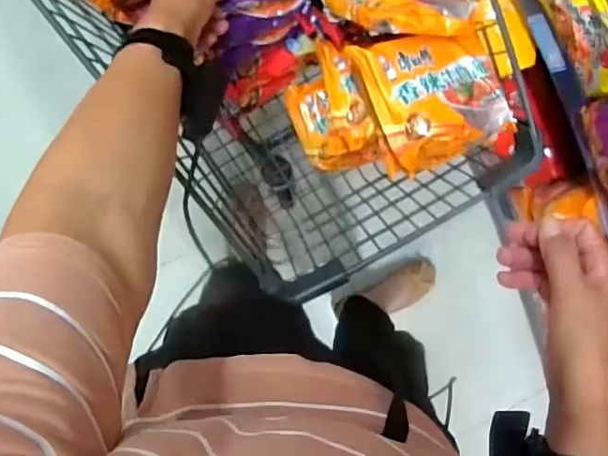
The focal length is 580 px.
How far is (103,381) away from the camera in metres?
0.217

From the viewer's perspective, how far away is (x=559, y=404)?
1.198 ft

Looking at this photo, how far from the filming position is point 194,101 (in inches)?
18.19

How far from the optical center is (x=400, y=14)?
1.813 feet

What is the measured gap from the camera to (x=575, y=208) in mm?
852

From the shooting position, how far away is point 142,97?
373 mm

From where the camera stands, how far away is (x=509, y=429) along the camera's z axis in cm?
39.1

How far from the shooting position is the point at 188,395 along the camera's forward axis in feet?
1.281

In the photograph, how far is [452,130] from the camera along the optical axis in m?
0.578
